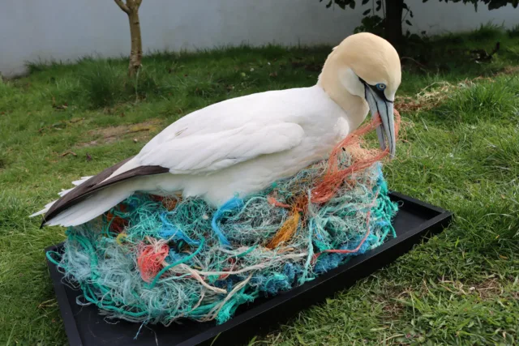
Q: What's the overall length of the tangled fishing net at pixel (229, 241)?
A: Around 62.0 cm, longest side.
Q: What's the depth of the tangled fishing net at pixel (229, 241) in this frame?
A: That's 110.0 cm.
